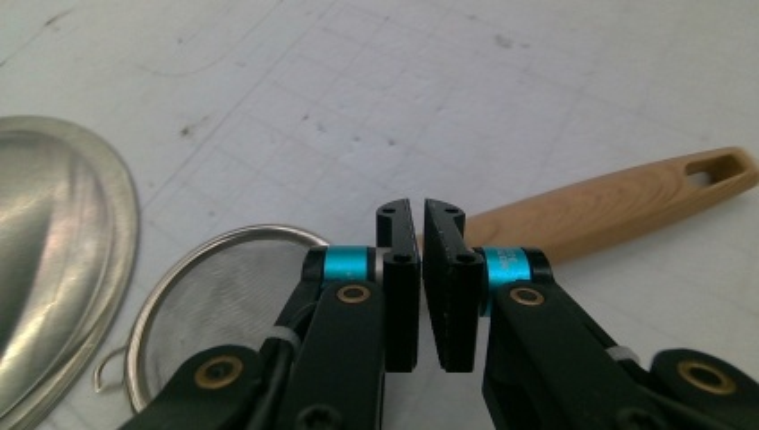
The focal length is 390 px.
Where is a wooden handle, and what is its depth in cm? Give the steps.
Location: (618, 203)
Opposite edges: (603, 176), (623, 241)
Apparent size = sqrt((623 - 603)**2 + (241 - 176)**2) = 68 px
Real size ~ 2.2 cm
Depth = focal length * real size / apparent size = 390 * 2.2 / 68 = 12.6 cm
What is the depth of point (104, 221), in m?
0.145
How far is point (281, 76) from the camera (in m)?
0.175
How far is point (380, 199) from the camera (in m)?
0.145
